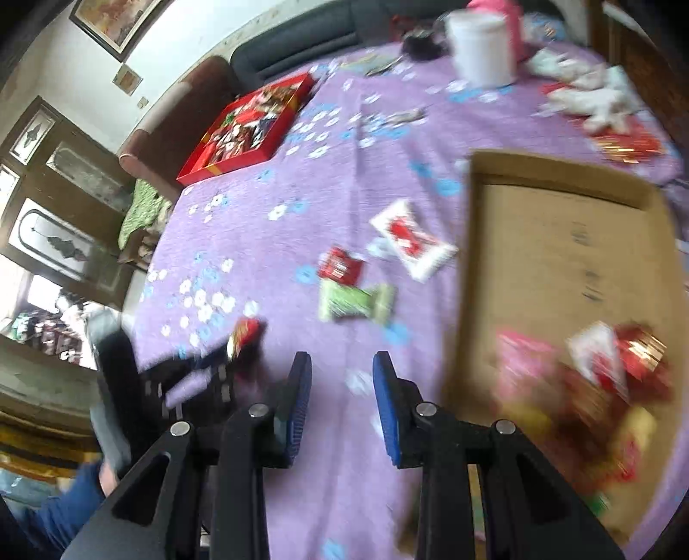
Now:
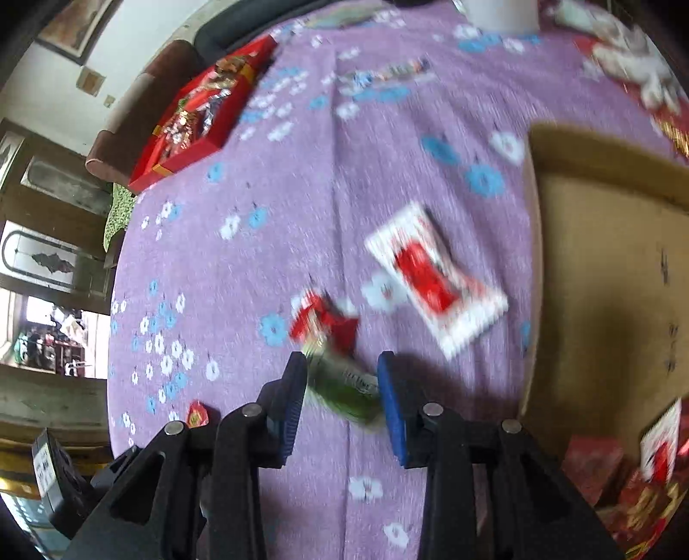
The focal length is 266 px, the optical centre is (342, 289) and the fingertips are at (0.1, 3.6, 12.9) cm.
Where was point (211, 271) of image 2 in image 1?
[258, 241]
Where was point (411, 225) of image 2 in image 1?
[400, 211]
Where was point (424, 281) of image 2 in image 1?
[404, 238]
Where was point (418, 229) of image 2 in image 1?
[404, 214]
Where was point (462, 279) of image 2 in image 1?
[427, 237]
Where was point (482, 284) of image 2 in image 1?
[441, 241]
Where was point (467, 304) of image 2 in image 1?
[430, 250]
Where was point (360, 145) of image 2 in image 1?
[373, 165]
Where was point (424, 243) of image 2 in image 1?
[407, 221]
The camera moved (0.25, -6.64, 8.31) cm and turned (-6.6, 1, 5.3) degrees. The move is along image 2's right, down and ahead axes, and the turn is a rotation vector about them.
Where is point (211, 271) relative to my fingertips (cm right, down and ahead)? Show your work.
Same point in image 1: (258, 241)
Lens distortion: small
Corrected for the turn = (258, 241) rotated by (6.6, -1, -5.3) degrees = (245, 217)
Parallax in y = 217 - 271 = -54 px
Pixels from centre = 217 - 289 = -72 px
Depth = (focal length * move down - pixels from centre * move ahead) / parallax = (266 * (-6.64) - (-72) * 8.31) / (-54) = (-1766.24 - (-598.32)) / (-54) = -1167.92 / (-54) = 21.6 cm
Right of the camera ~ -11.7 cm
Down from the camera ~ -1.6 cm
Offset = (right, down, depth) - fingertips = (-11.7, -1.6, 21.6) - (0.1, 3.6, 12.9) = (-11.8, -5.2, 8.7) cm
If I closed now, would that point be between the fingertips? no
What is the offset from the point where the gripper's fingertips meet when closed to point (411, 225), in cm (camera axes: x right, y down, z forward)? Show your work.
Same point in image 1: (400, 211)
Lens distortion: too large to triangulate
Estimated depth ~ 12.8 cm
Right of the camera ~ 3.5 cm
Down from the camera ~ -3.2 cm
Offset = (right, down, depth) - fingertips = (3.5, -3.2, 12.8) - (0.1, 3.6, 12.9) = (3.4, -6.8, -0.1) cm
If I closed now, would that point be between the fingertips? no
